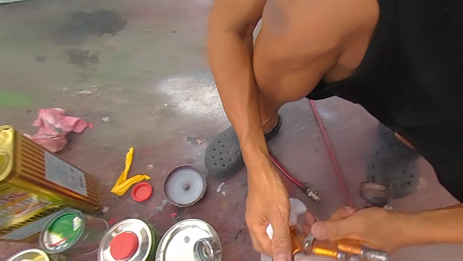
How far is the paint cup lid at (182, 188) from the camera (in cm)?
52.9
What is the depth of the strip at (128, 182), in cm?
54.6
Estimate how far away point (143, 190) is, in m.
0.519
